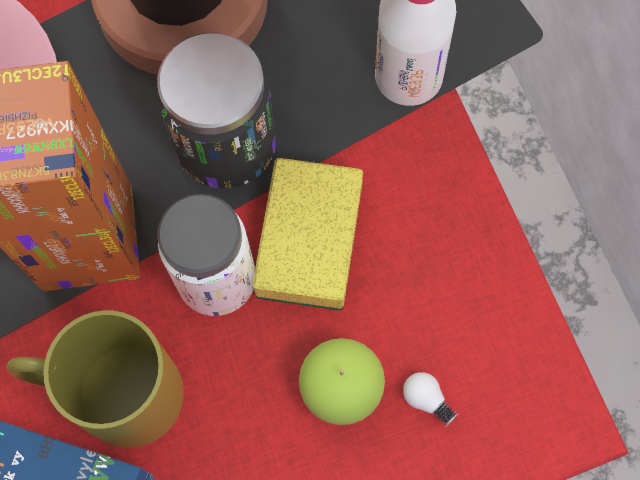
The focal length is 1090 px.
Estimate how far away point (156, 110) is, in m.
0.87
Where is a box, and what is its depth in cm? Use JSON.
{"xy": [61, 184], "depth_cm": 63.3}
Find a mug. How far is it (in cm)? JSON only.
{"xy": [108, 379], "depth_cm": 80.1}
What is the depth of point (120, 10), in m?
0.86
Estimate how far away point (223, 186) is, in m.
0.84
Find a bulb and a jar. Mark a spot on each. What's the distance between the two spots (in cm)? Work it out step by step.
Bulb: pixel (427, 396), depth ~ 77.3 cm
Jar: pixel (206, 254), depth ~ 71.4 cm
Difference in the image plane ~ 18.2 cm
Depth difference = 77.3 - 71.4 = 5.9 cm
Distance = sqrt(difference in the image plane**2 + depth difference**2) = sqrt(18.2**2 + 5.9**2) = 19.1 cm
